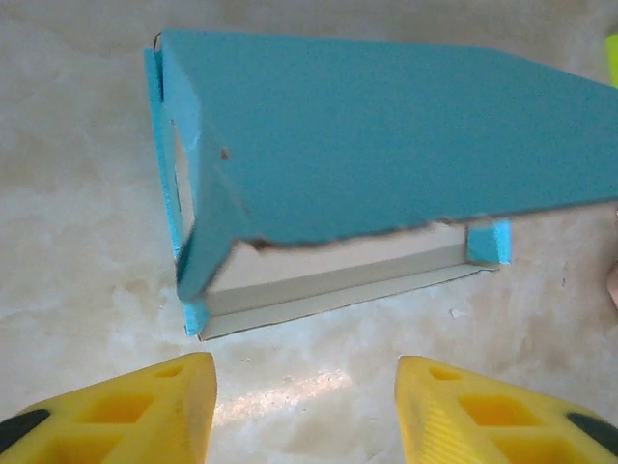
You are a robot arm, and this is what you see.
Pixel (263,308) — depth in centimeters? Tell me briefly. 21.4 centimeters, roughly.
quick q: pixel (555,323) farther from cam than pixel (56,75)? yes
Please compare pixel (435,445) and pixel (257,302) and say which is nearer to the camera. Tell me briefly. Pixel (435,445) sits closer.
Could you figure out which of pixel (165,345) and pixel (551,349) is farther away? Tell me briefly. Pixel (551,349) is more distant.
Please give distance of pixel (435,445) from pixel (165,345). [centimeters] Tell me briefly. About 16.0 centimeters.
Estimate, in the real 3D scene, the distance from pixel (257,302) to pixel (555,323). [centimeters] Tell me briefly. I get 25.3 centimeters.
